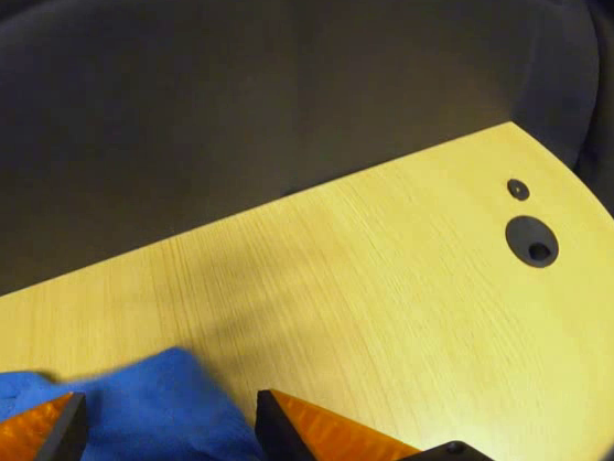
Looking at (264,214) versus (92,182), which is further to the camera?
(264,214)

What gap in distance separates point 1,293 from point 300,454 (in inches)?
13.85

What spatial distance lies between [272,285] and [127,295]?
124 millimetres

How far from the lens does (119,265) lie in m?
0.284

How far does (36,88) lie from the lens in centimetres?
13.0

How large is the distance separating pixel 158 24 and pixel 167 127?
78 mm

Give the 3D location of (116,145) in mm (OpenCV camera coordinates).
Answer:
(-114, -63, 191)

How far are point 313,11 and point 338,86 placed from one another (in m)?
0.070

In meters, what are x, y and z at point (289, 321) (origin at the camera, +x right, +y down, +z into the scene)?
(-0.010, 0.073, 0.247)

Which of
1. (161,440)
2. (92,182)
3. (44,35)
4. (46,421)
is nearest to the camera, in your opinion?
(46,421)

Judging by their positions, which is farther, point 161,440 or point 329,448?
point 161,440

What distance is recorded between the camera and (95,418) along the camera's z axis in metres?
0.173

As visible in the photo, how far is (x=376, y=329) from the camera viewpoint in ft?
0.790

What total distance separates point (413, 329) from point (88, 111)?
0.262m

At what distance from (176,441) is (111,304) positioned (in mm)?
147

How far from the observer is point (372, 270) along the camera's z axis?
10.77 inches

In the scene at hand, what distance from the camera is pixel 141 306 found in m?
0.256

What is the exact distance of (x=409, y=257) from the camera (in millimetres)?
280

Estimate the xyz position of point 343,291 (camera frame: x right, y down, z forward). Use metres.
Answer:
(0.029, 0.050, 0.262)

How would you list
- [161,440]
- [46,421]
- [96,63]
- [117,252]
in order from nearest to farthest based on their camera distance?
[46,421], [96,63], [161,440], [117,252]

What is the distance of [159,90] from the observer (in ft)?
0.570

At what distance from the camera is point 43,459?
0.202ft
